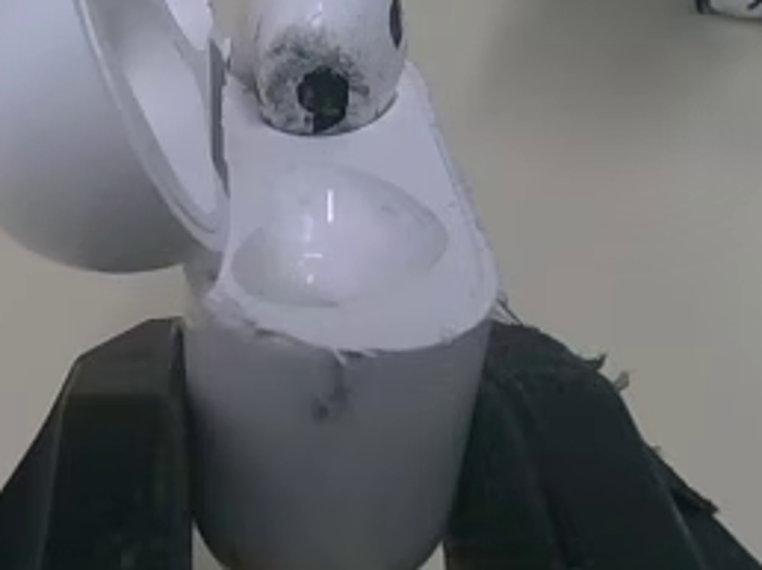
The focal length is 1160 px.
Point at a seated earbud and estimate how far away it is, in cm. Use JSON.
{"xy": [323, 39], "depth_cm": 8.1}
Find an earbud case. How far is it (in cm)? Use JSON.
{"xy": [290, 279], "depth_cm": 7.3}
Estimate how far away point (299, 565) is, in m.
0.079
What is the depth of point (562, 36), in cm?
29.7
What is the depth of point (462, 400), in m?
0.074
